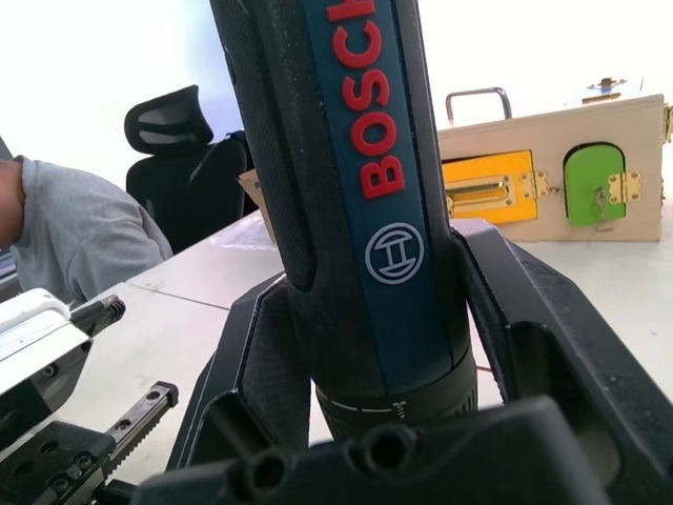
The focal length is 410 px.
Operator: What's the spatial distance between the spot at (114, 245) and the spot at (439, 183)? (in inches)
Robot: 35.1 in.
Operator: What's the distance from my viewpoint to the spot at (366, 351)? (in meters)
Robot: 0.078 m.
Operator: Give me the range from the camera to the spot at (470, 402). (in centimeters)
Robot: 9.2 cm.
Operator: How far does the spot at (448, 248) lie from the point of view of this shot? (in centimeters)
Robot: 7.7 cm.
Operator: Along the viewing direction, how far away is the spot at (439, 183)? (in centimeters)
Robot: 7.4 cm.
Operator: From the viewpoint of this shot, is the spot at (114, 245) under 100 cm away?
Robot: Yep.
